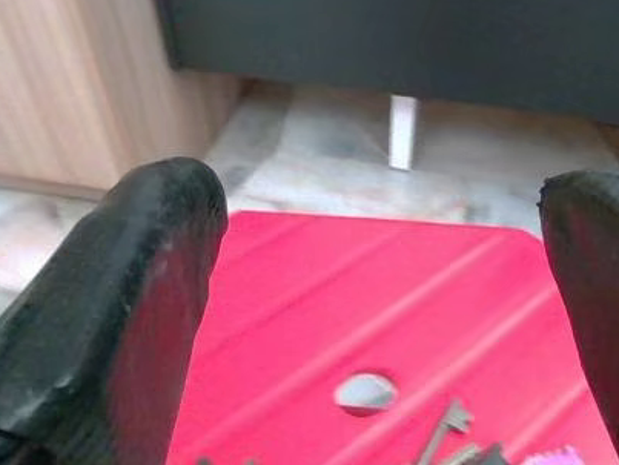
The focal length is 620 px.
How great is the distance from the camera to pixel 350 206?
1.066 metres

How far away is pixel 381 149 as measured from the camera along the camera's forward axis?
46.21 inches

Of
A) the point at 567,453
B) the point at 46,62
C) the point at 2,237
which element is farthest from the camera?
the point at 2,237

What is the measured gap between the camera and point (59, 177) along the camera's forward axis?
994 mm

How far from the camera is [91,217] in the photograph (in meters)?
0.076

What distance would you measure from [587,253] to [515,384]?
32.7cm

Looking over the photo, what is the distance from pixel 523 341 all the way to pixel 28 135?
80.9cm

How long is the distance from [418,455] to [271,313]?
5.33 inches

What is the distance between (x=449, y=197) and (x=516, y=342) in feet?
2.253

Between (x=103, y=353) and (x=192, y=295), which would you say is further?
(x=192, y=295)

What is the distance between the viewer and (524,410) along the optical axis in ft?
1.225

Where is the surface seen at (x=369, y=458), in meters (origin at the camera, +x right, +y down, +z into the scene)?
(0.035, 0.131, 0.365)

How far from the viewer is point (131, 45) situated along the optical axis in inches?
34.64

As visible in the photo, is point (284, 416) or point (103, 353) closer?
point (103, 353)

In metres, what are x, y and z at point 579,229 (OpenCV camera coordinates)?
(0.040, -0.001, 0.088)

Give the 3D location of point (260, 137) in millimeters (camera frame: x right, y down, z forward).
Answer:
(-95, -188, 1217)

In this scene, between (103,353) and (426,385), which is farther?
(426,385)

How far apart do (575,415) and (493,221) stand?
0.684 metres

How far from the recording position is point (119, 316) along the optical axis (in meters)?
0.063

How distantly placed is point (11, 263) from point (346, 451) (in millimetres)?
806

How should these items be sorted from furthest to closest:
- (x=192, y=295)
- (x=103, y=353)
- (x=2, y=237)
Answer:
1. (x=2, y=237)
2. (x=192, y=295)
3. (x=103, y=353)

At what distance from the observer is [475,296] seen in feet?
1.417

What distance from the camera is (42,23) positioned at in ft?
2.626
